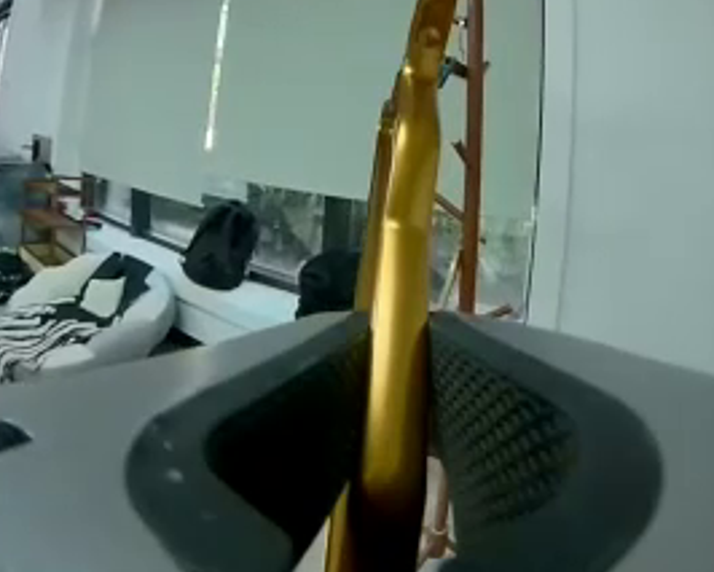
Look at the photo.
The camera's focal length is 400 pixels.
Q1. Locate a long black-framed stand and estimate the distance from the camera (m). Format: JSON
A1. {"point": null, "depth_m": null}

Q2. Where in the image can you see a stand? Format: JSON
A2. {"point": [476, 138]}

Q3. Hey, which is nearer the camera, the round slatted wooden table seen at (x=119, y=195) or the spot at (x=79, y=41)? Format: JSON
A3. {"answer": null}

